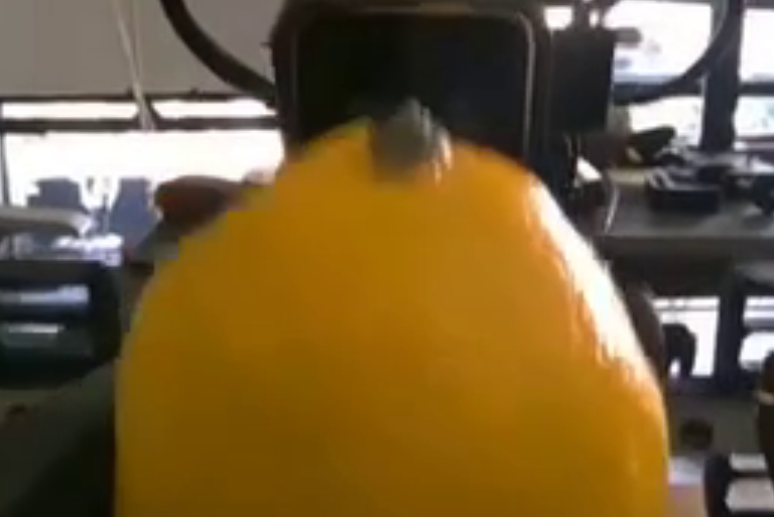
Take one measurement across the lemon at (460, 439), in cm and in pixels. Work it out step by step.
Actual size ≈ 4.7 cm
Edge pixels: (116, 439), (666, 439)
Size in the image = 666 - 116 = 550 px
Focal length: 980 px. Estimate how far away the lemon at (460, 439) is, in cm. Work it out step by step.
Depth = focal length × actual size / size in the image = 980 × 4.7 / 550 = 8.4 cm
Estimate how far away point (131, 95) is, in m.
2.77
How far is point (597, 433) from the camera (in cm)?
8.0
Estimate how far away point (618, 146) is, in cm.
111.9
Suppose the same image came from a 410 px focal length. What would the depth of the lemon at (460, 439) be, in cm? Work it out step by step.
Depth = focal length × actual size / size in the image = 410 × 4.7 / 550 = 3.5 cm
